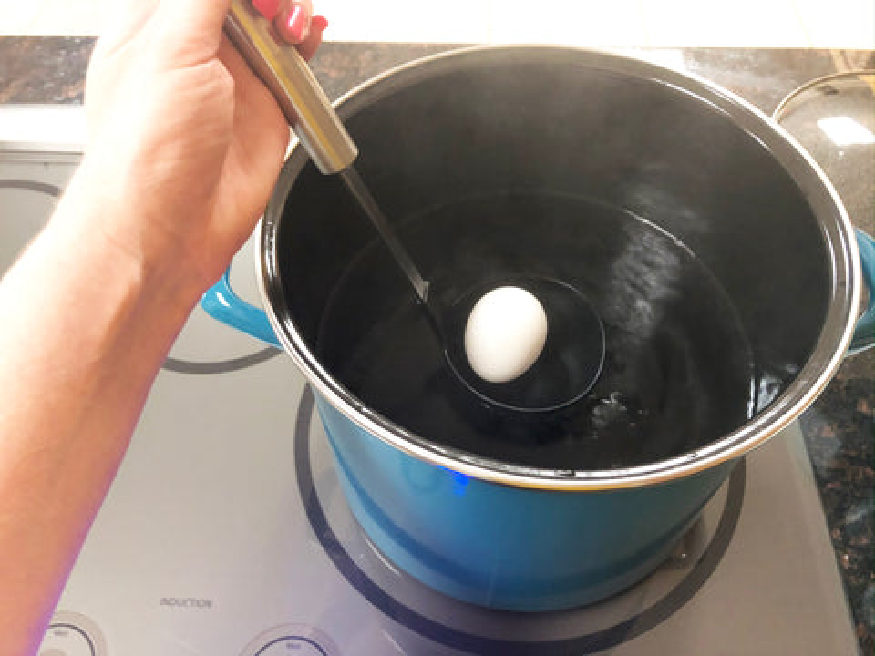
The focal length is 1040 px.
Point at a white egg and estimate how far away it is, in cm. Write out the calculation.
Position in the image: (505, 334)
Edges: (487, 379), (520, 288)
Apparent size = sqrt((520 - 487)^2 + (379 - 288)^2) = 97 px
Real size: about 5.5 cm
Depth = focal length * real size / apparent size = 1040 * 5.5 / 97 = 59.0 cm
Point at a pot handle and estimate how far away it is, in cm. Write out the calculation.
Position in the image: (237, 312)
Edges: (206, 290), (281, 345)
Apparent size = sqrt((281 - 206)^2 + (345 - 290)^2) = 93 px
Real size: about 4.5 cm
Depth = focal length * real size / apparent size = 1040 * 4.5 / 93 = 50.3 cm
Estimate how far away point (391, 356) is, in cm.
61.6
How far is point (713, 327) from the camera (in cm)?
61.9
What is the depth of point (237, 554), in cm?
54.2
